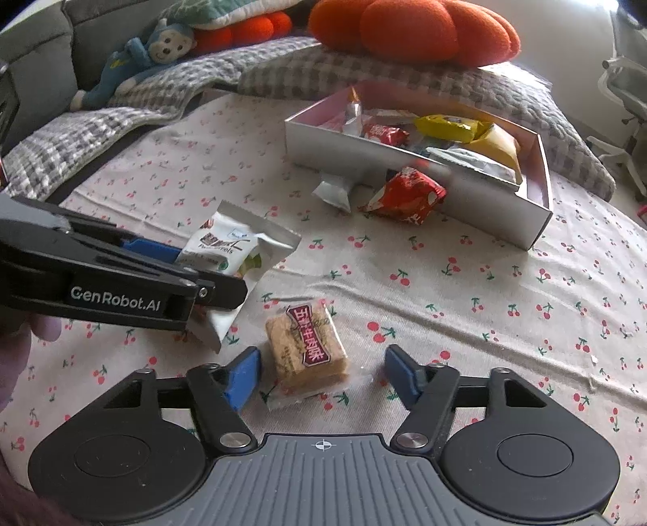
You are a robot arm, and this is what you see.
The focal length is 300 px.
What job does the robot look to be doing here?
It looks like it's sorting small wrapped snacks into the open box.
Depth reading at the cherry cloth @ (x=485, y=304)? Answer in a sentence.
The cherry cloth @ (x=485, y=304) appears at a camera distance of 18.4 cm.
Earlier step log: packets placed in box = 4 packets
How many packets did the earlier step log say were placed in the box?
The log said 4 packets.
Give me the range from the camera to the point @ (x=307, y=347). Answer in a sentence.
The image puts the point @ (x=307, y=347) at a depth of 14.5 cm.
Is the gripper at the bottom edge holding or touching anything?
It isn't clearly gripping anything; its open blue-tipped jaws are on either side of a clear packet with a tan block and a dark red label.
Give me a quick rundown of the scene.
A cherry-print cloth is spread out with an open box of small wrapped items on it and a few more packets outside the box. Gingham fabric and plush toys are in the background. Robot gripper parts are in the foreground, with another gripper arm coming in from the left.
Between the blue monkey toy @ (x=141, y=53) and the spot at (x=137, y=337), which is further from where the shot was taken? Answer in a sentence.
In this photo, of the spot at (x=137, y=337) and the blue monkey toy @ (x=141, y=53), the more distant one is the blue monkey toy @ (x=141, y=53).
